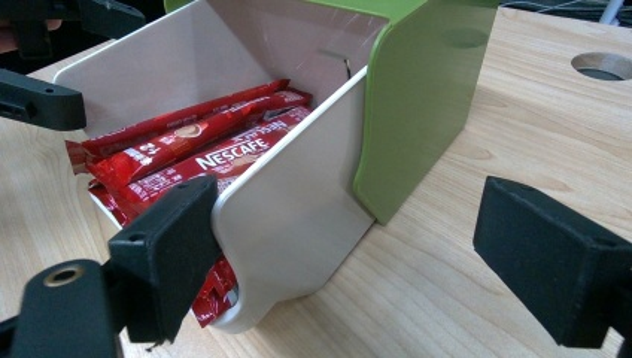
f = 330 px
Q: Can you see whether point <163, 246> or point <333, 230> is farther from the camera?
A: point <333, 230>
Q: closest to cam between point <410, 196> and point <421, 64>?
A: point <421, 64>
Q: Determine whether point <547, 190> is positioned farther from the camera than point <494, 343>.
A: Yes
Q: What depth would a depth sensor at the camera report for point <295, 90>? I need it in inches.
A: 8.9
